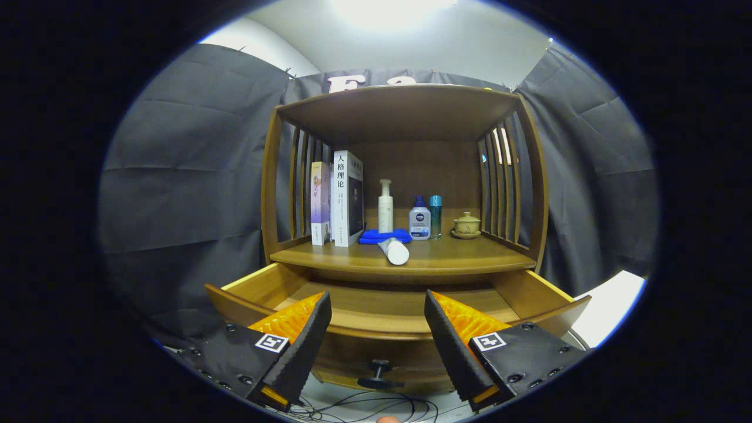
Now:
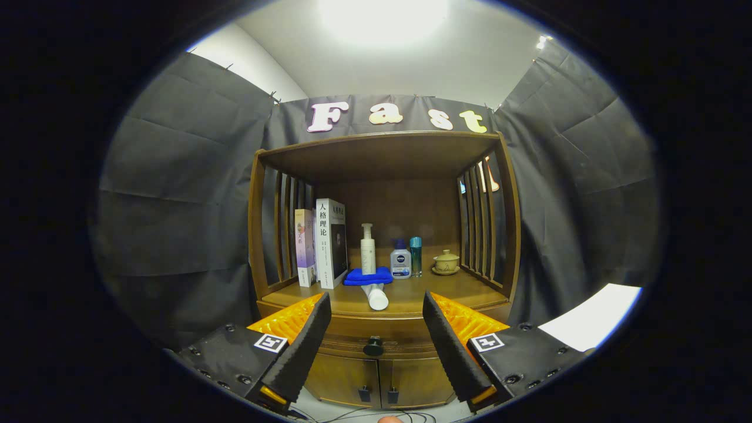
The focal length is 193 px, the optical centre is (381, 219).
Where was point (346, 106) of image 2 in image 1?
[363, 78]
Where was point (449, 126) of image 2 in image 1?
hidden
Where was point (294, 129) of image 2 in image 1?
hidden
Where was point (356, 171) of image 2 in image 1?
[375, 129]
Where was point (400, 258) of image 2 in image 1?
[420, 217]
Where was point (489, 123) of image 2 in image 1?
hidden
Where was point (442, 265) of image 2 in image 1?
[462, 228]
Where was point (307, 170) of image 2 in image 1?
[325, 127]
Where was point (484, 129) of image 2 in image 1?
hidden
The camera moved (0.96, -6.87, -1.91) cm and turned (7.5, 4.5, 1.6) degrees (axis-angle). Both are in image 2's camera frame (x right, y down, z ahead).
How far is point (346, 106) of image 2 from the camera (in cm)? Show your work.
In image 1: (363, 78)
Lens distortion: too large to triangulate
Depth ≈ 125.9 cm
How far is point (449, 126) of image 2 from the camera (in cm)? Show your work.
In image 1: hidden, so can't triangulate
Depth ≈ 123.6 cm
